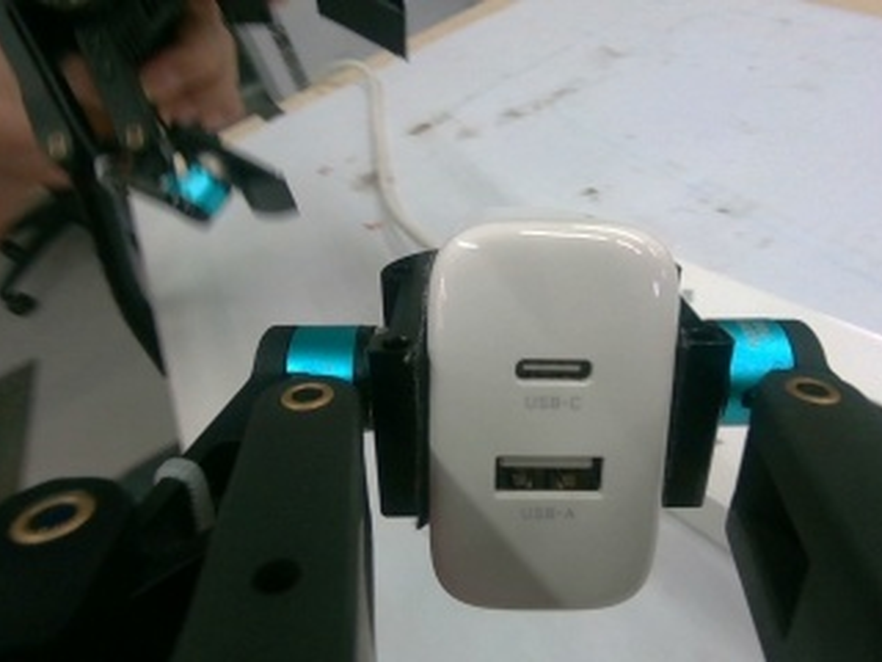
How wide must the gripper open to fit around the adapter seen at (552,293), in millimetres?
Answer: 34 millimetres
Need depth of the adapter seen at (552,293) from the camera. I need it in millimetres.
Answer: 83 millimetres
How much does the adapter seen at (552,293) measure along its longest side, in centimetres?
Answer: 5.8 centimetres
